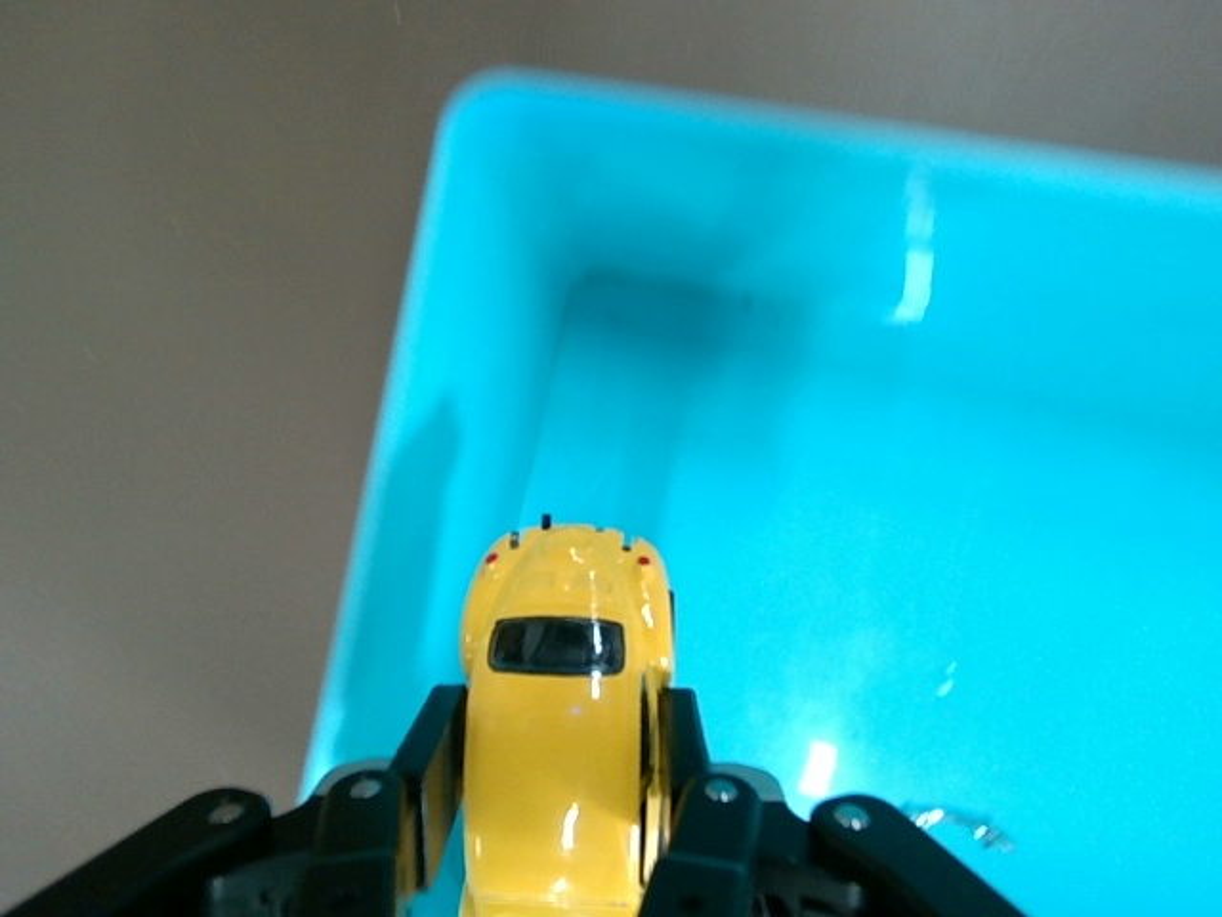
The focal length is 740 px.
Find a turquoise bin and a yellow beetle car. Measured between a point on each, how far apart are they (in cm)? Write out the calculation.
Turquoise bin: pixel (888, 373), depth: about 24.1 cm
Yellow beetle car: pixel (566, 650), depth: about 14.0 cm
Difference in the image plane: about 11.8 cm
Depth difference = 24.1 - 14.0 = 10.1 cm
Distance = sqrt(difference in the image plane^2 + depth difference^2) = sqrt(11.8^2 + 10.1^2) = 15.5 cm
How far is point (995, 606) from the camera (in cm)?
23.4
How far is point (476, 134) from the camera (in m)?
0.168
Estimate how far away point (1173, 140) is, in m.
0.233
